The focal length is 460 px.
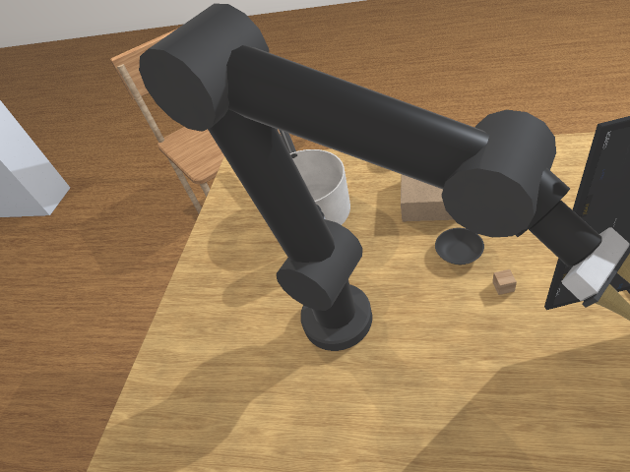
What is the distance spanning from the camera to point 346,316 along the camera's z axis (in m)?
0.859

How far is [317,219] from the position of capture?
28.08 inches

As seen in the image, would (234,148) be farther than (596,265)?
Yes

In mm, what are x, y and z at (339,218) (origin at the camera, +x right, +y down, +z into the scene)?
(58, -41, 1085)

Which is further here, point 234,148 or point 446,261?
point 446,261

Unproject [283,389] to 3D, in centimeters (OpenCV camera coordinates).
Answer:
(-5.7, 28.4, 85.2)

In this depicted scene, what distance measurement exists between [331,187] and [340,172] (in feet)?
0.263

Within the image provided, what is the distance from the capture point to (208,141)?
6.627ft

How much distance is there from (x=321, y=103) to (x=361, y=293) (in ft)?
1.575

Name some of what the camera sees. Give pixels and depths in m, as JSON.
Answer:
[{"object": "bowl", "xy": [459, 246], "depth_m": 0.983}, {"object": "cube", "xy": [504, 281], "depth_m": 0.866}]

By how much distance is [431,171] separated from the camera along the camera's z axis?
1.743ft

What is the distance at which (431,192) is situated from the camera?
103.0 cm

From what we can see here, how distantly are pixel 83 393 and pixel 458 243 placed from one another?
1.592 metres

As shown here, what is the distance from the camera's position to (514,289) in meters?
0.878

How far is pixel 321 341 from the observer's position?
2.840 feet

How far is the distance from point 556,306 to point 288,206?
48.4 centimetres

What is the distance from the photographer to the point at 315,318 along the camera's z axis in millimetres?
889
